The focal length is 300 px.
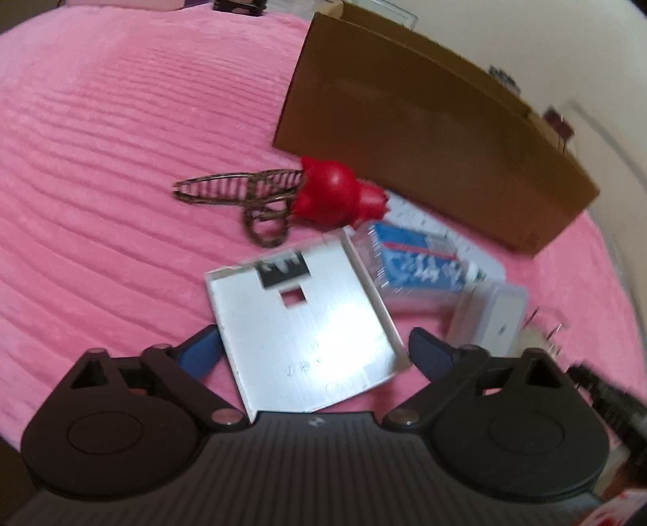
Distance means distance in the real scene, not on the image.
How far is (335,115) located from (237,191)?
10.0 cm

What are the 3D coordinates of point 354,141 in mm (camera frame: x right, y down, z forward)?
(33, -97, 240)

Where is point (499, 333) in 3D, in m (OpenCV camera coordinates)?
(0.127, 0.053, 0.177)

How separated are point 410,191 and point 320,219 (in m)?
0.112

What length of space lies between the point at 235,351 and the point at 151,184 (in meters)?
0.132

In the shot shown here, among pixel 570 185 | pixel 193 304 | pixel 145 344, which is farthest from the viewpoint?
pixel 570 185

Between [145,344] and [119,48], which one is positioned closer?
[145,344]

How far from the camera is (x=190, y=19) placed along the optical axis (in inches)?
16.72

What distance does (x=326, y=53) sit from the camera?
0.600 ft

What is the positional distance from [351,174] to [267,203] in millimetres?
63

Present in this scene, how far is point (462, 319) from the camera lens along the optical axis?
0.180 meters

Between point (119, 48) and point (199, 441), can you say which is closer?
point (199, 441)

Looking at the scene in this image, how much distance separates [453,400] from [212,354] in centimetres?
10.4

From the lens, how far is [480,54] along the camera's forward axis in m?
1.067

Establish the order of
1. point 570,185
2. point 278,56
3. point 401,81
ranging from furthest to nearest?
point 278,56 > point 570,185 > point 401,81

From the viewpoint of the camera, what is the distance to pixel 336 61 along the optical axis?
0.614 ft

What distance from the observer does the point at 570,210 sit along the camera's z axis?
24.2cm

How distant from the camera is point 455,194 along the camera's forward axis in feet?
0.868

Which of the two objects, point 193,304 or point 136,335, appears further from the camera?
point 193,304

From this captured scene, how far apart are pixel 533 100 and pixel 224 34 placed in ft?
5.297

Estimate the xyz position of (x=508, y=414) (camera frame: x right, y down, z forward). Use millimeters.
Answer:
(45, 37, 53)

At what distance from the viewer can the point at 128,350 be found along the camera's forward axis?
0.414 ft

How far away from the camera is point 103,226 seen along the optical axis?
0.155 meters
